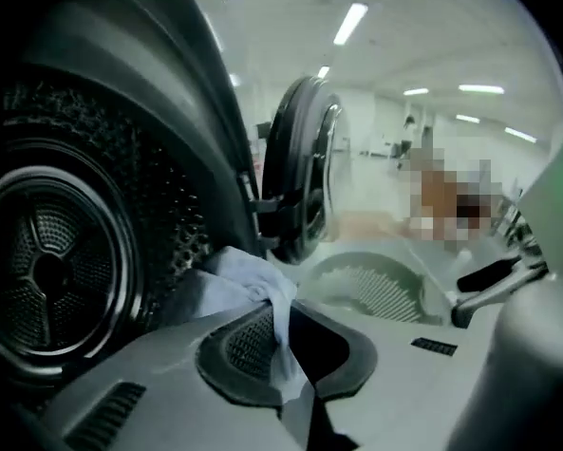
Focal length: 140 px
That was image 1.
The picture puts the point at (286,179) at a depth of 7 inches.
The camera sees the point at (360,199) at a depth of 69 inches.
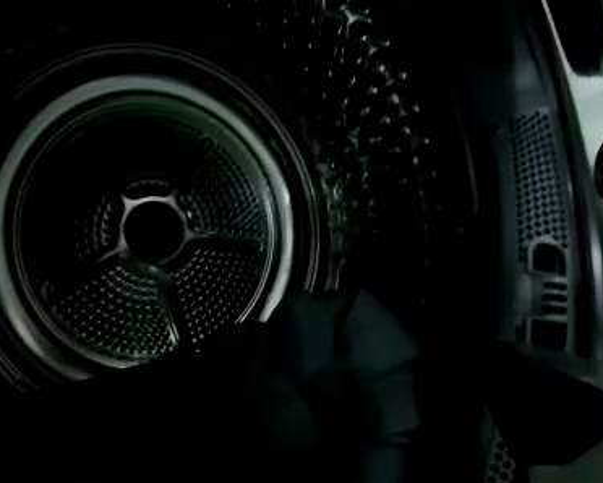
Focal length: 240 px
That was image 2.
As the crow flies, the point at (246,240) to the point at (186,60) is 13 inches.
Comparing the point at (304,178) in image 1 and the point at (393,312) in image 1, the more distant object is the point at (393,312) in image 1.
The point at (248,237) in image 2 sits 18 inches from the camera.
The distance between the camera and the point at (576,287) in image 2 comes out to 4 inches.
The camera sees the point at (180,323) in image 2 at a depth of 15 inches.
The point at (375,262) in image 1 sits 14 inches from the camera.
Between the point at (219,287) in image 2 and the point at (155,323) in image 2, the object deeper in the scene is the point at (219,287) in image 2.
